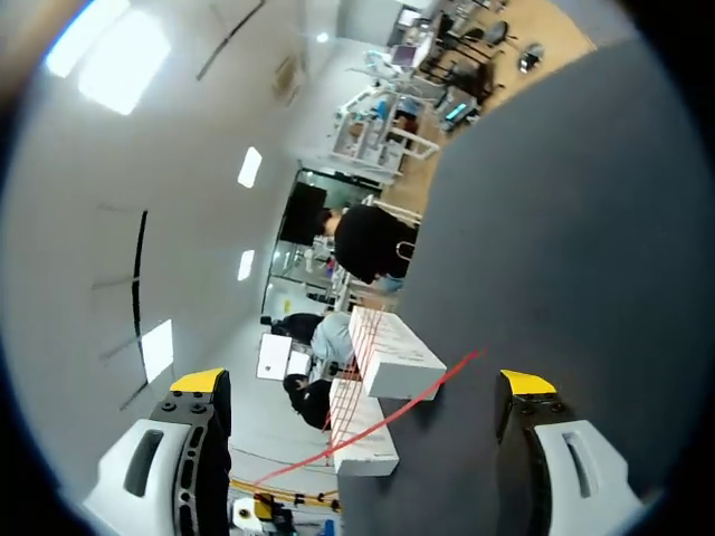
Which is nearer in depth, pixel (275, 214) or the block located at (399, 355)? the block located at (399, 355)
